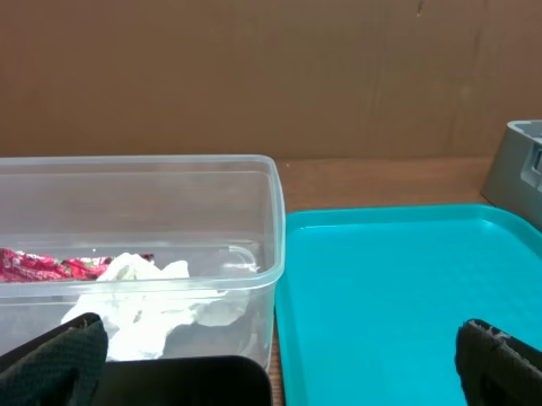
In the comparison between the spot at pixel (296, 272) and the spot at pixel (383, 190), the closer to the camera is the spot at pixel (296, 272).
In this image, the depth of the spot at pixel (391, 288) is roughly 34.6 cm.
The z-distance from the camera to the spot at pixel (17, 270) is 31.5 cm.
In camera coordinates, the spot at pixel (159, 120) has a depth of 59.5 cm.
